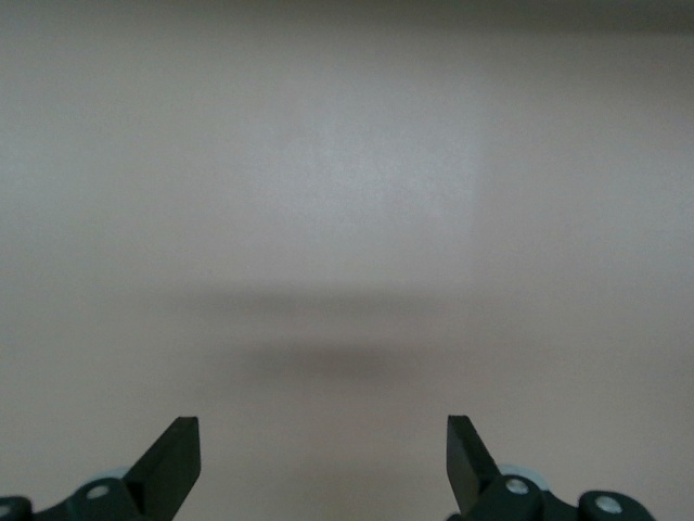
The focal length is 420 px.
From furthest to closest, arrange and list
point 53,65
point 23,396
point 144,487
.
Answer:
point 23,396 → point 53,65 → point 144,487

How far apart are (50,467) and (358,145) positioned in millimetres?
565

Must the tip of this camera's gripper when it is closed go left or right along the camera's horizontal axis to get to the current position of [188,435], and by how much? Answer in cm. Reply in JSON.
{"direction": "left", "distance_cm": 4.4}

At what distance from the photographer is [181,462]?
5.32 inches

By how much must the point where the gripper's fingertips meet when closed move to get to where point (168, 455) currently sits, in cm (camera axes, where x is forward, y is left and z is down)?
(-3.9, 4.4, -0.5)

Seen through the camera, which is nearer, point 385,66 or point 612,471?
point 385,66

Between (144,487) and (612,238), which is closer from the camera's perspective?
(144,487)

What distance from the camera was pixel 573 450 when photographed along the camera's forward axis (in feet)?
1.79

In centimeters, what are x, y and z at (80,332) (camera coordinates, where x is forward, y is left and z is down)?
(52.2, 33.8, 8.4)

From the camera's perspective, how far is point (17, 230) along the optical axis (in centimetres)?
51.0

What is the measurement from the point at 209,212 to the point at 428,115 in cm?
29.1

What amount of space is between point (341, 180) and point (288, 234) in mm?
92

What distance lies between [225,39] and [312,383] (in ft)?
1.41

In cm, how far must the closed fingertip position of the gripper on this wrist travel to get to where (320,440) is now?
41.0

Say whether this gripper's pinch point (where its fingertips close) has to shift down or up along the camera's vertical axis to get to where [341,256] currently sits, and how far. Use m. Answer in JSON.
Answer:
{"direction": "up", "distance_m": 0.073}

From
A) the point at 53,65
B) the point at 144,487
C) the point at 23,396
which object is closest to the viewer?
the point at 144,487

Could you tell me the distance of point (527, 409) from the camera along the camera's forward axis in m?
0.54

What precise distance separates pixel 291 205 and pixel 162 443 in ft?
1.33

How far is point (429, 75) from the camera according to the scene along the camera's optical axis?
502 mm

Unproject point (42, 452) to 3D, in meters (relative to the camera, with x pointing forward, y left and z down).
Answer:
(0.534, 0.394, 0.239)

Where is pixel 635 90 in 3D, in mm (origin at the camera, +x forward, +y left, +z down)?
(507, -348, -212)

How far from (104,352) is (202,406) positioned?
0.14 meters

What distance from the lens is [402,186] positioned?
1.684 ft

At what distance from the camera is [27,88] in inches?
19.50

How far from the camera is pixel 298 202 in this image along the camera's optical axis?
51.3 centimetres

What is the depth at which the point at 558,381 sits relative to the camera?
1.763 ft

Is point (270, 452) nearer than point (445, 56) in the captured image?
No
